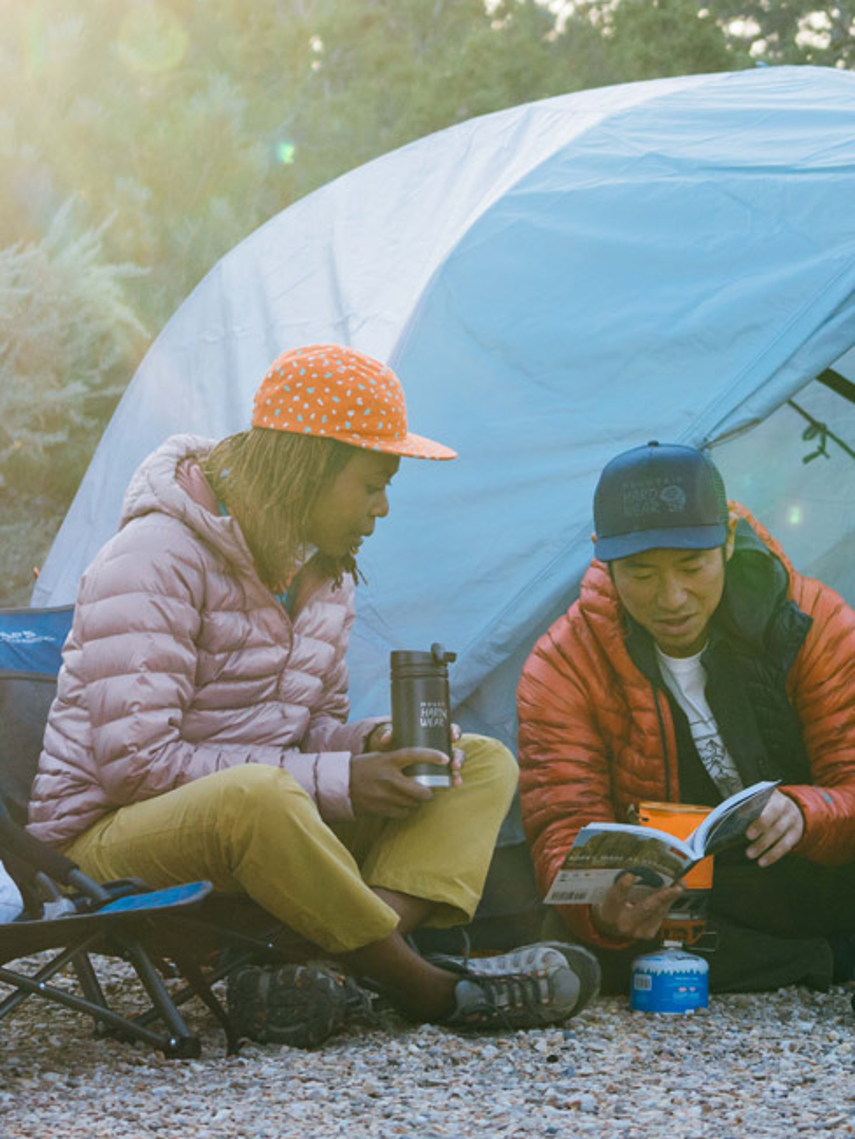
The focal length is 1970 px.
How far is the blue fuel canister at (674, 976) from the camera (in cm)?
354.1
